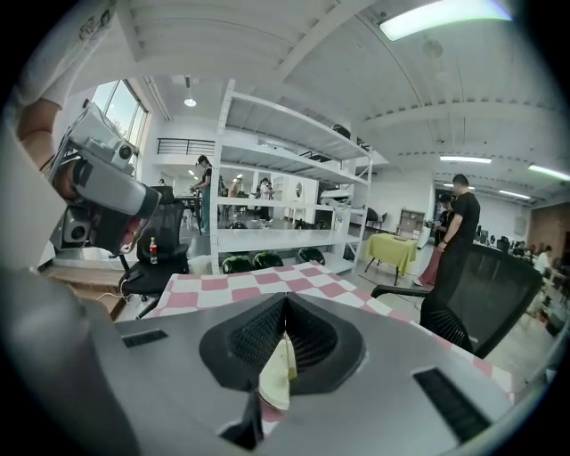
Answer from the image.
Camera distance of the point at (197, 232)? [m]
approximately 2.69 meters
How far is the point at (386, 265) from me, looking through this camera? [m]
approximately 2.35 meters
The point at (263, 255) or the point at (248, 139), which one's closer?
the point at (263, 255)
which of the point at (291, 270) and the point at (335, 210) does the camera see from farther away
the point at (335, 210)
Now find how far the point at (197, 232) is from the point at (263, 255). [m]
approximately 2.09 meters
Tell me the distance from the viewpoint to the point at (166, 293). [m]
approximately 0.29 meters
